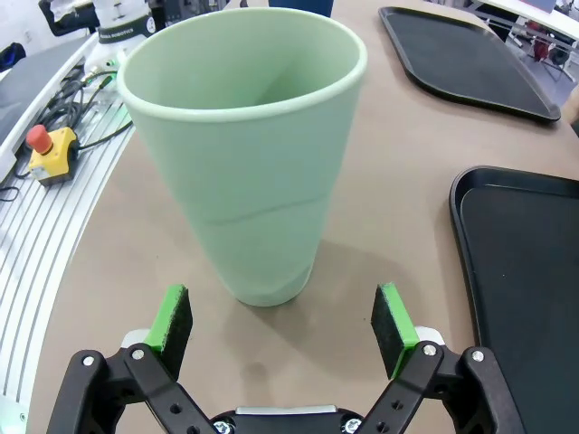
camera range to the spot at pixel (538, 283) = 21.7 centimetres.
camera range to the spot at pixel (435, 18) = 52.8 centimetres.
camera range to the spot at pixel (42, 156) = 42.6 centimetres.
camera range to the spot at pixel (145, 325) = 21.0 centimetres.
camera range to the spot at pixel (29, 368) = 30.2 centimetres.
